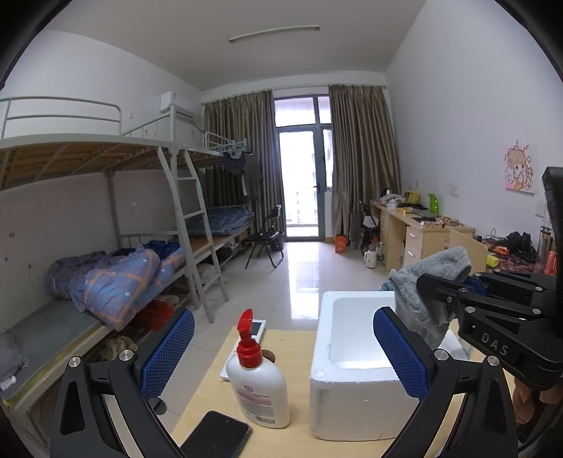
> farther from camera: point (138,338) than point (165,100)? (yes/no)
No
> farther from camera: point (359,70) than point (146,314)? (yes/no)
Yes
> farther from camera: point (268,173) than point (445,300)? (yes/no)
Yes
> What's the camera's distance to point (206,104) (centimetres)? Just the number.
322
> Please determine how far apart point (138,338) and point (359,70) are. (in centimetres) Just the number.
456
